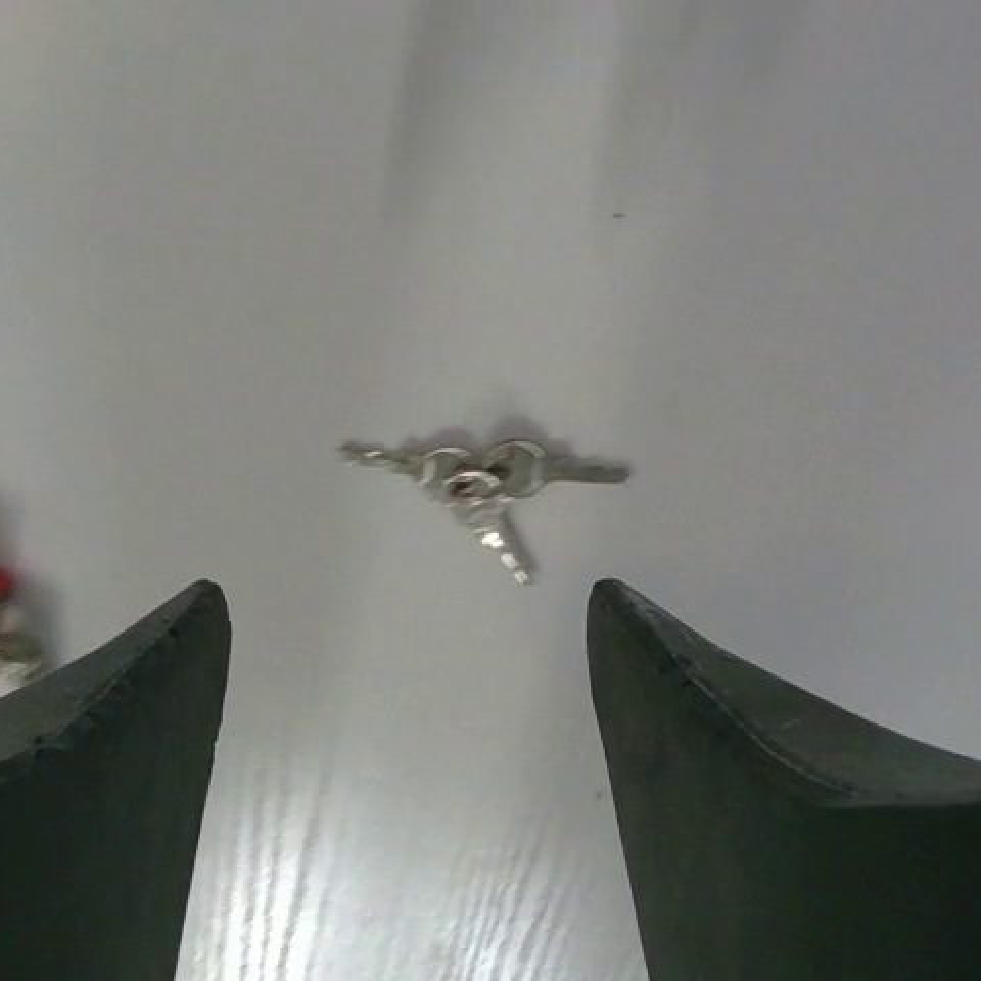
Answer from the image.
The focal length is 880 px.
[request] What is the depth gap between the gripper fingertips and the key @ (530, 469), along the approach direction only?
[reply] 1.9 in.
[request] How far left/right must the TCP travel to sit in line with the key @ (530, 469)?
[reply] 1.1 in right.
